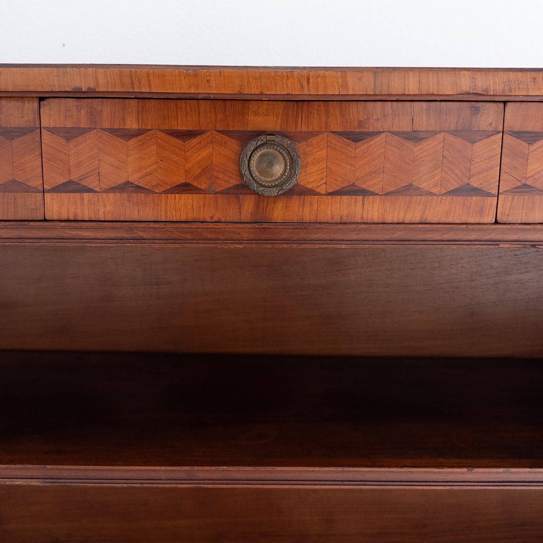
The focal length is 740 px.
Depth of the carved knob rosette from the viewer?
Around 645 mm.

What depth would a depth sensor at the camera report for the surface at [443, 110]?
Around 645 mm.

Distance of the surface at [121, 441] from the lens?
Somewhere near 753 mm.

distance camera the surface at [387, 462]
It's about 717 mm away.

the depth at the surface at [102, 121]?
Its depth is about 648 mm.

Between the surface at [121, 441] and the carved knob rosette at [270, 164], how far is it?
326 mm

distance from the surface at [102, 121] to the surface at [387, 462]?
My estimate is 418 mm.

